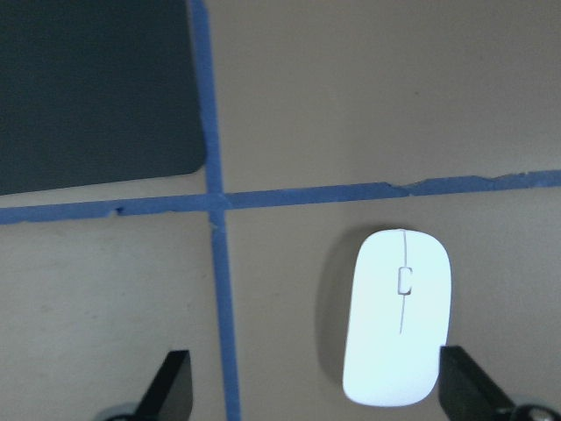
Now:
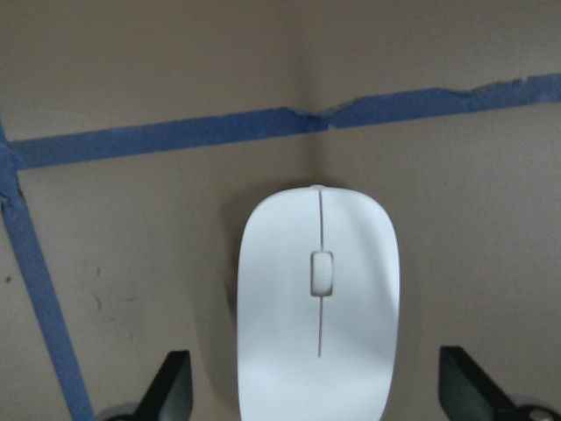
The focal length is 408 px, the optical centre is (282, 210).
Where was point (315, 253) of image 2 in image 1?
[401, 268]
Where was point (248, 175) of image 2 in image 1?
[359, 220]
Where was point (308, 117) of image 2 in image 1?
[398, 188]
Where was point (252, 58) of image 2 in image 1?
[368, 154]
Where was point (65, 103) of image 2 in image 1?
[259, 173]
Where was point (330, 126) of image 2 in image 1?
[410, 194]
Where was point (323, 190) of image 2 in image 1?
[406, 231]
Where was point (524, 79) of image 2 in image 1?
[526, 173]
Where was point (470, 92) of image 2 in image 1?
[494, 179]
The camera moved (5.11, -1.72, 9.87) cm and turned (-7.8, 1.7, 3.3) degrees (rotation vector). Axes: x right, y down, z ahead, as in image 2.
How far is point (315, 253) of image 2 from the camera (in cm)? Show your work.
Same point in image 1: (401, 268)
Lens distortion: small
Without the rotation = (401, 268) rotated by (7.8, -1.7, -3.3) degrees = (388, 205)
Disparity in x = 388 − 315 = 73 px
Pixels from centre = 388 − 282 = 106 px
Depth = (focal length × move right − pixels from centre × move ahead) ÷ disparity = (408 × 5.11 − 106 × 9.87) ÷ 73 = (2084.88 − 1046.22) ÷ 73 = 1038.66 ÷ 73 = 14.2 cm
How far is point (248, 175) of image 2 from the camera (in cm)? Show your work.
Same point in image 1: (359, 220)
Lens distortion: small
Without the rotation = (359, 220) rotated by (7.8, -1.7, -3.3) degrees = (346, 160)
Disparity in x = 346 − 248 = 98 px
Pixels from centre = 346 − 282 = 64 px
Depth = (focal length × move right − pixels from centre × move ahead) ÷ disparity = (408 × 5.11 − 64 × 9.87) ÷ 98 = (2084.88 − 631.68) ÷ 98 = 1453.2 ÷ 98 = 14.8 cm
